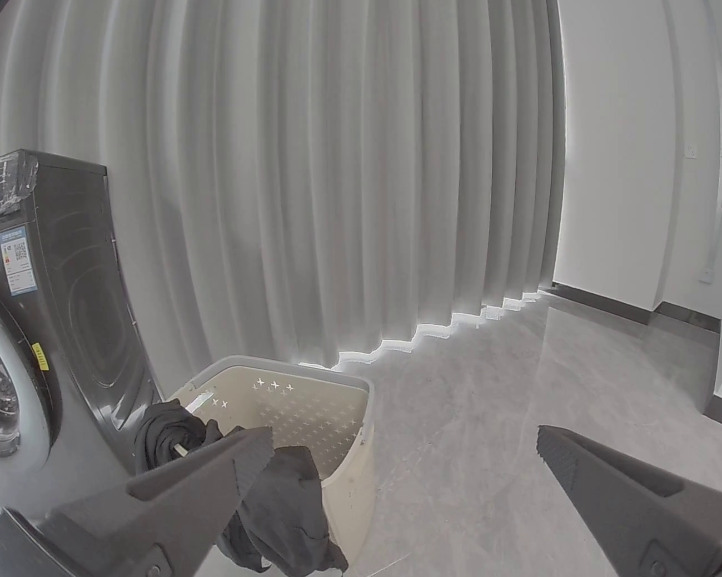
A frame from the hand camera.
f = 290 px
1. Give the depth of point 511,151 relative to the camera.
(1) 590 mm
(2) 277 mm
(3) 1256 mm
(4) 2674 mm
(3)
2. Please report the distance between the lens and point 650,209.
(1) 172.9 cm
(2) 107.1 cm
(2)
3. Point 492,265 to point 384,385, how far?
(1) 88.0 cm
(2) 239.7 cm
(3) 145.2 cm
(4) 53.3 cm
(1)
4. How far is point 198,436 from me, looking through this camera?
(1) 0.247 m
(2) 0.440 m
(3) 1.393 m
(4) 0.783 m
(2)
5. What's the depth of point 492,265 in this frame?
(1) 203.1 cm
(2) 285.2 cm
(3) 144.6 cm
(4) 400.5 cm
(3)
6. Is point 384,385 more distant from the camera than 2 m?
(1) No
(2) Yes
(1)
